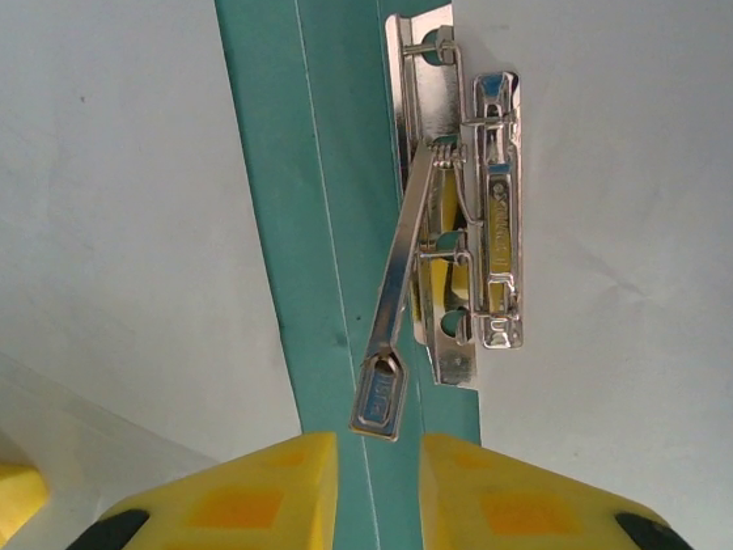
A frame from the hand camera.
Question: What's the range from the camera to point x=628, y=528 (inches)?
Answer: 2.4 in

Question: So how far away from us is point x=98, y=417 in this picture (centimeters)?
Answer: 18.1 cm

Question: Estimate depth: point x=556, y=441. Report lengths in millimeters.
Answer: 149 mm

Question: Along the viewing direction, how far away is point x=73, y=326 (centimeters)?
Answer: 16.9 cm

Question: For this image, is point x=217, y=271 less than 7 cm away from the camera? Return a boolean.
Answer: false

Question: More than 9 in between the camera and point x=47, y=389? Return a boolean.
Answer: false

